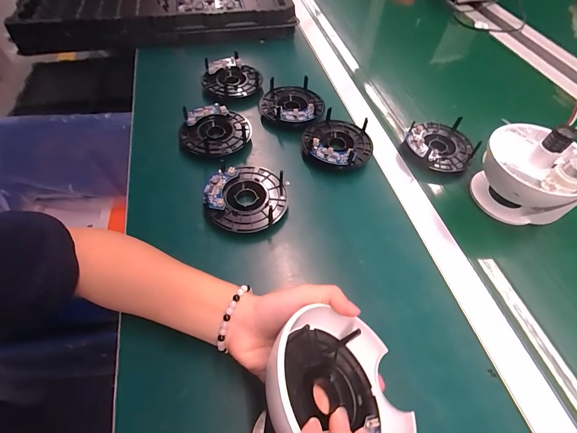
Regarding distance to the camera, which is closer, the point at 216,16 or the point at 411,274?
the point at 411,274

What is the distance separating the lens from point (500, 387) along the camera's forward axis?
285 mm

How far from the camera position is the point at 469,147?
0.465 meters

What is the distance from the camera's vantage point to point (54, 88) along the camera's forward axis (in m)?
1.188

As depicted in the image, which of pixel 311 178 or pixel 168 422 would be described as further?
pixel 311 178

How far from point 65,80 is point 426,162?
1.388 m

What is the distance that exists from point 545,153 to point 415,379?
300 mm

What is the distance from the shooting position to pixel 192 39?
24.34 inches

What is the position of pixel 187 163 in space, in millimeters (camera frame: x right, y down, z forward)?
(-141, -74, 426)

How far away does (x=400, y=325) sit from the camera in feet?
1.043

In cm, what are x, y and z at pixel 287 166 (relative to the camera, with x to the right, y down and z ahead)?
(-0.2, -7.2, 43.7)

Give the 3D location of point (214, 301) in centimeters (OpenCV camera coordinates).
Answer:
(-6.3, 7.2, 25.9)

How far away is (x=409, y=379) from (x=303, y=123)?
357 millimetres

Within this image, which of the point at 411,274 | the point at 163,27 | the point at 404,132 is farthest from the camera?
the point at 163,27

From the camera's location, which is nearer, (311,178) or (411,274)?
(411,274)

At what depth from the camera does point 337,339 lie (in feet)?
0.861

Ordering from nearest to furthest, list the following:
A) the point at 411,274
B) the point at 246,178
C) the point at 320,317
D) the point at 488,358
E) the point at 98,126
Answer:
the point at 320,317, the point at 488,358, the point at 411,274, the point at 246,178, the point at 98,126

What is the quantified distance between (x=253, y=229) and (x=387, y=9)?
1330 millimetres

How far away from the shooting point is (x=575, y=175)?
1.097 feet

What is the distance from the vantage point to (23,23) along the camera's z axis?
1.832 ft

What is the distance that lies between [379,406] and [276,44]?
0.637 meters

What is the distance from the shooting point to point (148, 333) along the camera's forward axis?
28.1cm

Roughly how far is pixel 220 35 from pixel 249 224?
0.466m
